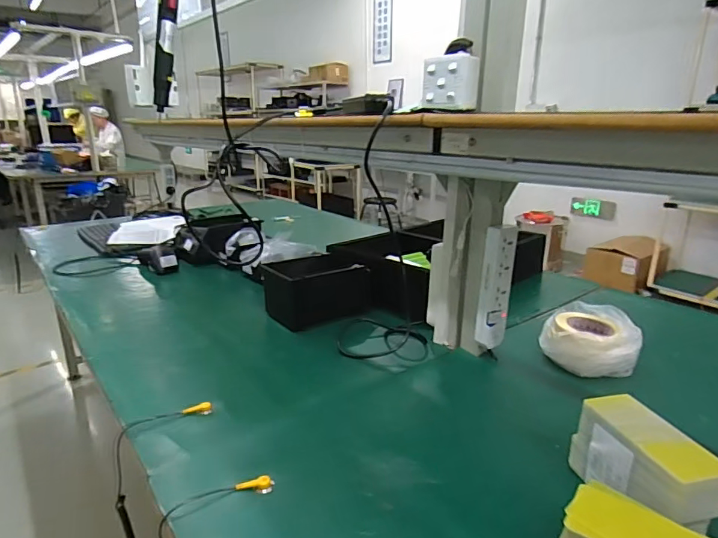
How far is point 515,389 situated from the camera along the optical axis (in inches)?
30.94

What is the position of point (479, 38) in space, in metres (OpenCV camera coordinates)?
(0.192, -0.368, 0.752)

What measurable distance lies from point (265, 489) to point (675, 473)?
17.63 inches

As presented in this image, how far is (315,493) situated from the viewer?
575 mm

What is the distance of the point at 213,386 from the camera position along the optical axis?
765 mm

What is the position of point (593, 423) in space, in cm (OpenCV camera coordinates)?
(28.1, 18.5, 56.1)

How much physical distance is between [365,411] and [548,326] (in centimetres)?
40.6

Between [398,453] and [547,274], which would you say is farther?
[547,274]

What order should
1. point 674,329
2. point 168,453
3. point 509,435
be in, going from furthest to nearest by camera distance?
point 674,329 → point 509,435 → point 168,453

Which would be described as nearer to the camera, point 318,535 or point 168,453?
point 318,535

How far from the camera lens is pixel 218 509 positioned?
548mm

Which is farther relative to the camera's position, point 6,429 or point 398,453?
point 6,429

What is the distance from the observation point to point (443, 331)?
3.033 feet

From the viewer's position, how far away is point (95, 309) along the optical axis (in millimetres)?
1270

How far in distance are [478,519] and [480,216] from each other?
18.60 inches

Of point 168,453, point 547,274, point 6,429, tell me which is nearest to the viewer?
point 168,453

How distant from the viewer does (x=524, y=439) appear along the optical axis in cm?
67.7

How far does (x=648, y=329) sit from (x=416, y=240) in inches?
21.33

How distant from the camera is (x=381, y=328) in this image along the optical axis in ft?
3.256

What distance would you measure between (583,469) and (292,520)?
363mm

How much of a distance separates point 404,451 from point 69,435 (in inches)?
65.42

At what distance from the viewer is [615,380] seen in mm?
839

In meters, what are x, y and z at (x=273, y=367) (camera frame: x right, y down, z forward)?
(-0.152, 0.176, 0.839)
